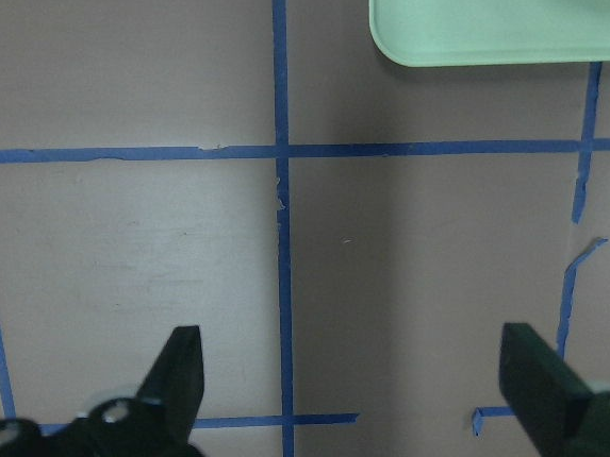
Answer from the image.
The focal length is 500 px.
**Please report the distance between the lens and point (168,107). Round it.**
about 38 centimeters

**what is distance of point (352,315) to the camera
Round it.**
about 42 centimeters

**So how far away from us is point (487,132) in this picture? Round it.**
about 39 centimeters

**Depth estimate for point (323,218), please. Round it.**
about 40 centimeters

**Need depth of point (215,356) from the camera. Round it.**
about 43 centimeters

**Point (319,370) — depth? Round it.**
about 44 centimeters

